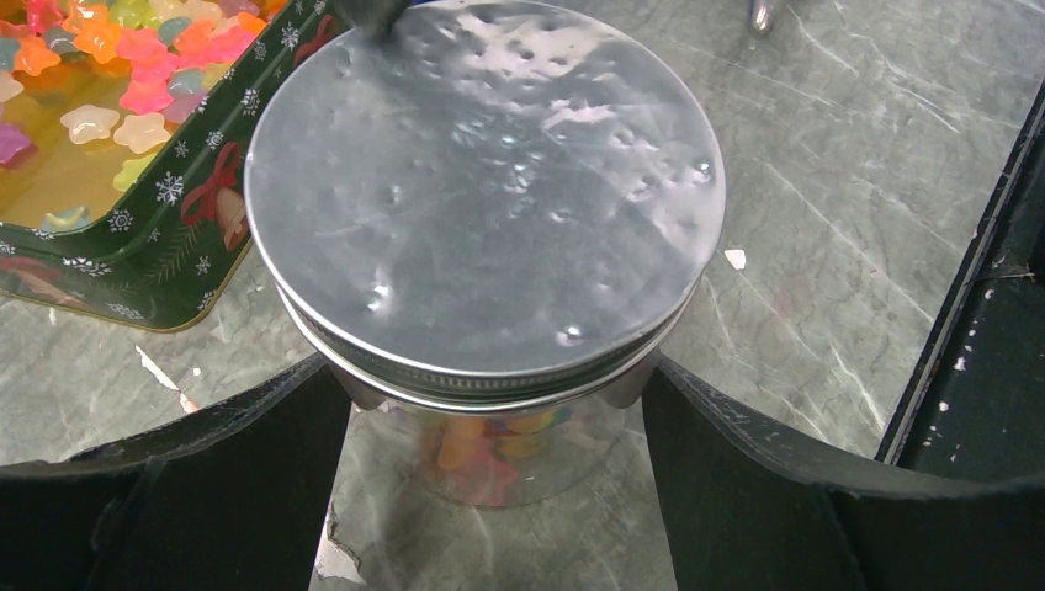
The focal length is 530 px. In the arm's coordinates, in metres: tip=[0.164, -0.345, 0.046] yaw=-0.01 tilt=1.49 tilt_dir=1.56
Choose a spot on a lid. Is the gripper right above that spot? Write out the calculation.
Lid: at (484, 179)
Where the gripper would land: (499, 361)
Offset right in the picture: about -0.004 m
Offset up in the picture: about -0.002 m
Picture right, in the arm's axes = (cos(yaw), sin(yaw)) = (cos(-0.01), sin(-0.01)) = (1.000, -0.010)
Picture up, in the arm's axes = (-sin(yaw), cos(yaw)) = (0.010, 1.000)
Move = offset right * picture right + offset up * picture up = -0.004 * (1.000, -0.010) + (-0.002) * (0.010, 1.000) = (-0.004, -0.002) m
Target = tip + move = (0.164, -0.345) + (-0.004, -0.002) = (0.160, -0.347) m
Length of the move = sqrt((-0.004)^2 + (-0.002)^2) = 0.004 m
Lined up (within 0.02 m)? 0.004 < 0.02, so yes
